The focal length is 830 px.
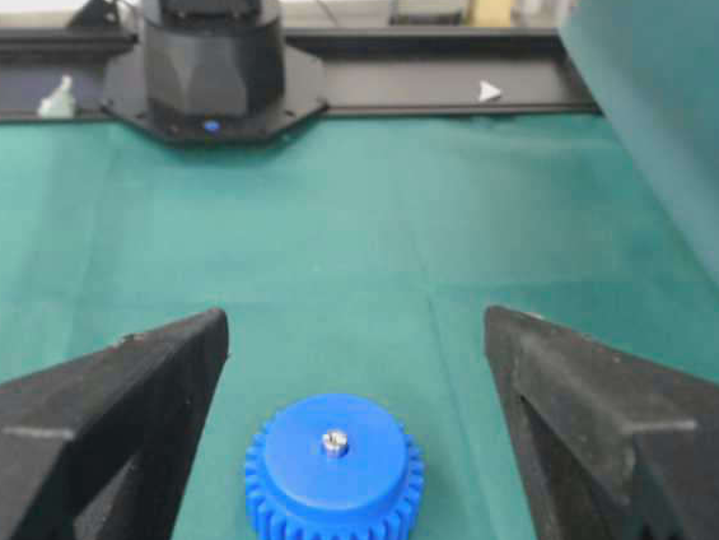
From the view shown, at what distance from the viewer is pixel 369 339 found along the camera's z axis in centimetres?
51.4

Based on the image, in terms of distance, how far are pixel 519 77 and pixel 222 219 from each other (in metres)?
0.302

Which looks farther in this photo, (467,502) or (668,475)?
(467,502)

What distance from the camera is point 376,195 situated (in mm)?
607

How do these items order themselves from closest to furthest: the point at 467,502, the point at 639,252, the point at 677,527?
the point at 677,527, the point at 467,502, the point at 639,252

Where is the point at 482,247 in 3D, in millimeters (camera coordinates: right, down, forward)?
(86, -16, 580)

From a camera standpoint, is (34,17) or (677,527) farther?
(34,17)

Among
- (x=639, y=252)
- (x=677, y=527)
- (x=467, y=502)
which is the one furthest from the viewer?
(x=639, y=252)

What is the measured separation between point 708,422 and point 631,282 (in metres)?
0.495

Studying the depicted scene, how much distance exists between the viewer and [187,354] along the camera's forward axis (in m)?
0.131

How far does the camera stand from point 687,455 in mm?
84

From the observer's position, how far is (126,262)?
0.529 meters

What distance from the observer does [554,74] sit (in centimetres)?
72.2

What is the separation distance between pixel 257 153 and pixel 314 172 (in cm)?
4.5

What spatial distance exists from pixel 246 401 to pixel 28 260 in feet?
0.550

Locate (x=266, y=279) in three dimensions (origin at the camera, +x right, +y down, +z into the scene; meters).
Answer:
(-0.061, 0.006, 0.543)

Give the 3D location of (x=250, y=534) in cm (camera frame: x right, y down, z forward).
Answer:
(-5.5, 13.2, 41.1)

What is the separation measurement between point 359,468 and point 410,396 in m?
0.094

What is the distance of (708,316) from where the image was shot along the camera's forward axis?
21.43 inches

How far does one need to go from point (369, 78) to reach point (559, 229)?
0.689ft

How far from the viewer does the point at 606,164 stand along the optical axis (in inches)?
25.83

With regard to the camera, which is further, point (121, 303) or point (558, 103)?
point (558, 103)

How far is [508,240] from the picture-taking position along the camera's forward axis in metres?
0.585
